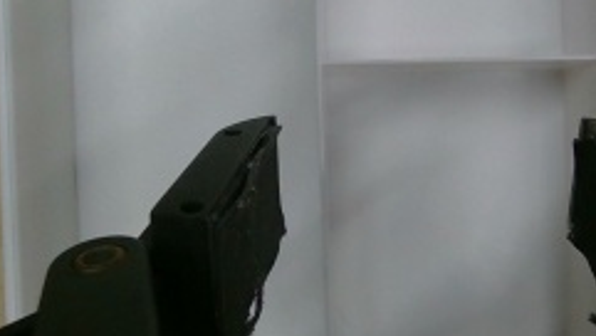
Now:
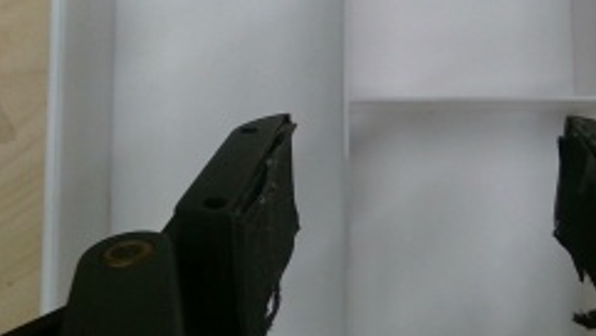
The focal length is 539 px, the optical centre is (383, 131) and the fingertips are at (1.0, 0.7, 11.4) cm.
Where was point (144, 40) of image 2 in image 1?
[103, 3]
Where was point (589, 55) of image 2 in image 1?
[579, 11]
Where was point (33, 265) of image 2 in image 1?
out of view
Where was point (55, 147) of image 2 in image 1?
[9, 135]
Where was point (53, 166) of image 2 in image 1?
[7, 156]
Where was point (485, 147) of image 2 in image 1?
[469, 109]
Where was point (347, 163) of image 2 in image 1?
[322, 130]
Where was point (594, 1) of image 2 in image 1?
out of view
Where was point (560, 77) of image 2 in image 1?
[547, 35]
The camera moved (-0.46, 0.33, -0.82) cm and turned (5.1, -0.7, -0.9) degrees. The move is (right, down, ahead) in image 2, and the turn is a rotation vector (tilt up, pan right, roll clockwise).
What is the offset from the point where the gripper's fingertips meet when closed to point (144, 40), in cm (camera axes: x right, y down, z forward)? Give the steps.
Match in image 1: (103, 3)
Lens distortion: small
Corrected for the turn = (103, 3) rotated by (-5.1, 0.7, 0.9) degrees = (118, 49)
Shift in x = 118 − 144 = -26 px
Pixels from centre = 118 − 383 = -265 px
Depth = (focal length × move right − pixels from centre × move ahead) ÷ shift = (539 × (-0.46) − (-265) × (-0.82)) ÷ (-26) = (-247.94 − 217.3) ÷ (-26) = -465.24 ÷ (-26) = 17.9 cm
Right of the camera = (x − centre x) × depth ÷ focal length = (144 − 383) × 17.9 ÷ 539 = -7.9 cm
Down from the camera = (y − centre y) × depth ÷ focal length = (40 − 131) × 17.9 ÷ 539 = -3.0 cm
Offset = (right, down, depth) − fingertips = (-7.9, -3.0, 17.9) − (1.0, 0.7, 11.4) = (-8.9, -3.7, 6.5) cm
Is that point where the fingertips would close? no
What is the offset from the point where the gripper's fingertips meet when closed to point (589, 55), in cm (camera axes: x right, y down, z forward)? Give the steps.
Match in image 1: (579, 11)
Lens distortion: small
Corrected for the turn = (579, 11) rotated by (-5.1, 0.7, 0.9) degrees = (585, 63)
Shift in y = 63 − 55 = 8 px, too small to triangulate
Depth ≈ 16.8 cm
Right of the camera = (x − centre x) × depth ÷ focal length = (589 − 383) × 16.8 ÷ 539 = 6.4 cm
Down from the camera = (y − centre y) × depth ÷ focal length = (55 − 131) × 16.8 ÷ 539 = -2.4 cm
Offset = (right, down, depth) − fingertips = (6.4, -2.4, 16.8) − (1.0, 0.7, 11.4) = (5.4, -3.1, 5.4) cm
Is that point where the fingertips would close? no
